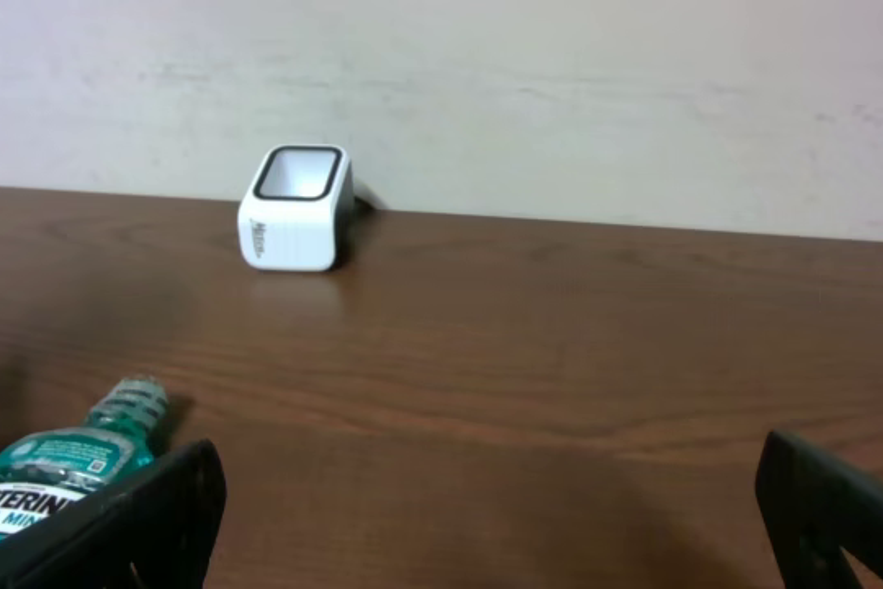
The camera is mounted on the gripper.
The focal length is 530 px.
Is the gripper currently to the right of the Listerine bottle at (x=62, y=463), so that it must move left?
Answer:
Yep
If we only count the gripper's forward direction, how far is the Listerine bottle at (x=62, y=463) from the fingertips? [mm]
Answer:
114
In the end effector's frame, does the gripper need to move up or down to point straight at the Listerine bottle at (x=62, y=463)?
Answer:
down
